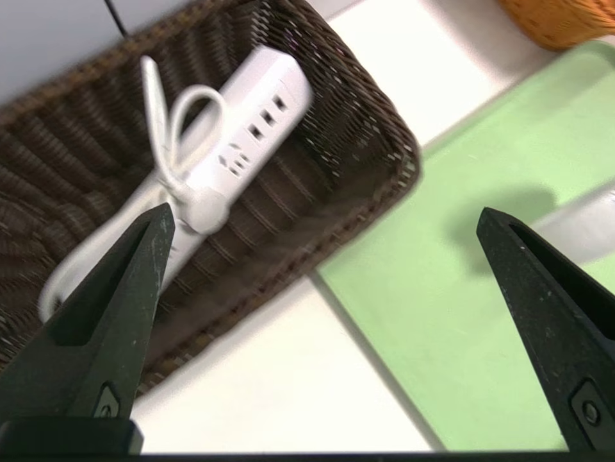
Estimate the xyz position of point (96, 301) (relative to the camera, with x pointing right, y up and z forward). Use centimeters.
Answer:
(-4.3, -1.4, 8.2)

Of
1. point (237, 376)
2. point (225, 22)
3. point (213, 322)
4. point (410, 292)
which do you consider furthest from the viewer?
point (410, 292)

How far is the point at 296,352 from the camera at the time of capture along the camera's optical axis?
1.117ft

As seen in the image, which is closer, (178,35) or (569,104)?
(178,35)

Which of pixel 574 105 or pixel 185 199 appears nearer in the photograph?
pixel 185 199

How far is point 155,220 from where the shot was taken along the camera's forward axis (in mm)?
110

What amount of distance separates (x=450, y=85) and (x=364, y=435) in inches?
13.09

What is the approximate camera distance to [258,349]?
13.33 inches

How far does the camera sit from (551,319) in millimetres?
88

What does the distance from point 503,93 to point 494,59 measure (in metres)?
0.038

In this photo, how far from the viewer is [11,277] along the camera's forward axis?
28.1 cm

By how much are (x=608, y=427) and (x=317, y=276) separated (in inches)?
11.37

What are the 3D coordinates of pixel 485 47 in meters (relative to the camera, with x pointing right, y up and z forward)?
(0.182, 0.188, 0.427)

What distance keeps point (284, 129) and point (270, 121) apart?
1.5cm

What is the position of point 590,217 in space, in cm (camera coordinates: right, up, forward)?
(19.3, 0.9, 28.7)

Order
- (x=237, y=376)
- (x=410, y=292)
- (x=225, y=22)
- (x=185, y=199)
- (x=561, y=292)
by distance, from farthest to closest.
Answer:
1. (x=410, y=292)
2. (x=237, y=376)
3. (x=225, y=22)
4. (x=185, y=199)
5. (x=561, y=292)

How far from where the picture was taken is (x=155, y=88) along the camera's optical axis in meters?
0.273

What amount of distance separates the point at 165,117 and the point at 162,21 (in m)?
0.067

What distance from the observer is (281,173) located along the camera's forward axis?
0.365 meters

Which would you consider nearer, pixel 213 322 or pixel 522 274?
pixel 522 274

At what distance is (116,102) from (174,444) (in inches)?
10.37

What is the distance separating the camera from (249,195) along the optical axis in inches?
14.06

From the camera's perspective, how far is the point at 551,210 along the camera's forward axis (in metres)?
0.387
